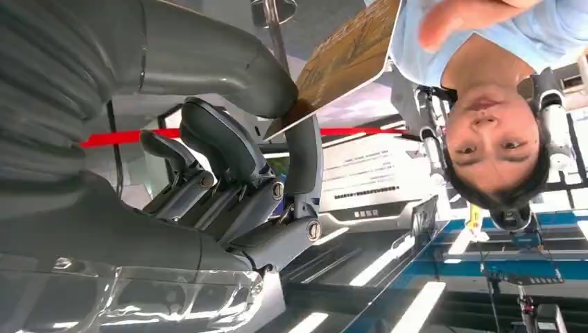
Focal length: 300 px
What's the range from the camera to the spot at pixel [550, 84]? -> 1.28 m
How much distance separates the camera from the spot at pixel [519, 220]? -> 1.48 m
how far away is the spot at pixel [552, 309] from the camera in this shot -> 1.38 m
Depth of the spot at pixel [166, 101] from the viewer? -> 3.07 m
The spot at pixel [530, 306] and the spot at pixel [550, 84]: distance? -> 1.05 m
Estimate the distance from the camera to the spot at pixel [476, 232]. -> 1.52 m
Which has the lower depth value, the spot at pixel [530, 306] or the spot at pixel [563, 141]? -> The spot at pixel [563, 141]
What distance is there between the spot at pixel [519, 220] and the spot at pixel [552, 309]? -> 0.42 m
